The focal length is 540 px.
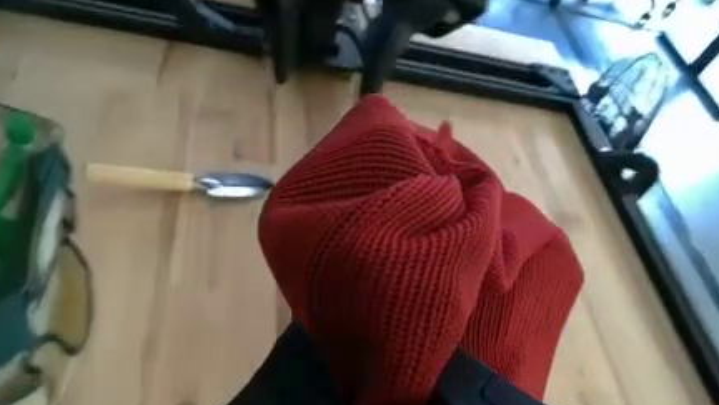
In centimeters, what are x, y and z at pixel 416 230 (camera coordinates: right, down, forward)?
(0.9, 0.4, 8.2)

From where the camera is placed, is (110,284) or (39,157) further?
(110,284)

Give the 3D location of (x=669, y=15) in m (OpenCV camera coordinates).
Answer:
(1.934, -1.162, 3.586)

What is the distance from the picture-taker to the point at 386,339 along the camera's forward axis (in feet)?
0.24

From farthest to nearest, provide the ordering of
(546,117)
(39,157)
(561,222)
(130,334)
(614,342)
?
(546,117)
(561,222)
(614,342)
(130,334)
(39,157)

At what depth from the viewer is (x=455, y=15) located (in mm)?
361

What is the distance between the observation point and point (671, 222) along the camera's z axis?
2249 mm

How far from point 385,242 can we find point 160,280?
1.258ft

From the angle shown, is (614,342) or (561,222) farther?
(561,222)

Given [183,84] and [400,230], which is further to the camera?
[183,84]

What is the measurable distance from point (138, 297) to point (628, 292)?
485 millimetres

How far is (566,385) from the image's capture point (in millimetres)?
476

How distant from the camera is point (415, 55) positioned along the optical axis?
0.74m

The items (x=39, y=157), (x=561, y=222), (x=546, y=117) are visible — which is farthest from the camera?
(x=546, y=117)

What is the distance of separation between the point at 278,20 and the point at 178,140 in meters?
0.26

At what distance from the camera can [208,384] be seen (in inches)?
14.88

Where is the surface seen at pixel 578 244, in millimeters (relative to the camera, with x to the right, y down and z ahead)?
(237, 46, 606)

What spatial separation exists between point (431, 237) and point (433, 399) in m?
0.02

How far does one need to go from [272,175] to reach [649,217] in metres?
0.44

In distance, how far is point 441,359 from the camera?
77mm

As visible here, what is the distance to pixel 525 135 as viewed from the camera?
715mm

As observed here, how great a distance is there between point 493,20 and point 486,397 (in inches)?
121.94

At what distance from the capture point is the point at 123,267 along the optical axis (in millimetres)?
417
